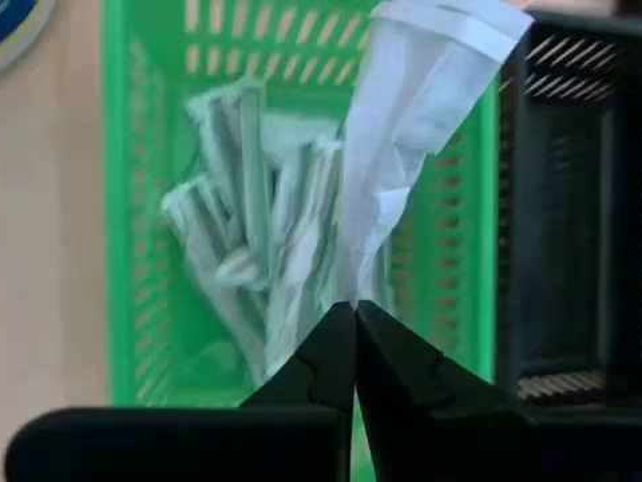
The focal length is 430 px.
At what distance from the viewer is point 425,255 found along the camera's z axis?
0.164m

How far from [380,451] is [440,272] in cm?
8.8

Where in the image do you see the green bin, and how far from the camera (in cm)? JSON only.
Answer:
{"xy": [293, 201], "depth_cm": 15.8}

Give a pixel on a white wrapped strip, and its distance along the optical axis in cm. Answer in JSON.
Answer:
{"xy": [412, 121], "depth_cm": 10.9}

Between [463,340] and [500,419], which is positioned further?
[463,340]

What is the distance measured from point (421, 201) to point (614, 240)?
12.0 cm

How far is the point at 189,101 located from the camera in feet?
0.515

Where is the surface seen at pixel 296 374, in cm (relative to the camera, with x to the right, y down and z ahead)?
(-0.4, 2.1, 6.7)

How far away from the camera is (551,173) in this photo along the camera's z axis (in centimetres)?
21.0

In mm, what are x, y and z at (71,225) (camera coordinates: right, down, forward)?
(-91, -6, 155)

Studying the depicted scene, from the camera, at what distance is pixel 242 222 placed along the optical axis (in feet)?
0.516

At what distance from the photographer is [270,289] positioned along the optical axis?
0.158 metres

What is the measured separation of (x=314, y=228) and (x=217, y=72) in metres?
0.066

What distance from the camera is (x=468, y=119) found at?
14.5 centimetres

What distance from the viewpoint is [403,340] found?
8.0 centimetres

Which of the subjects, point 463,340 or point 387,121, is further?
point 463,340

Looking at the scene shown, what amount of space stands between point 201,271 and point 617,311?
0.201 metres

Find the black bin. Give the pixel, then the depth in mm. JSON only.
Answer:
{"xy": [627, 214], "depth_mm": 213}

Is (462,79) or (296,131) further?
(296,131)

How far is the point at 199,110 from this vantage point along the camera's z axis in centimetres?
15.6
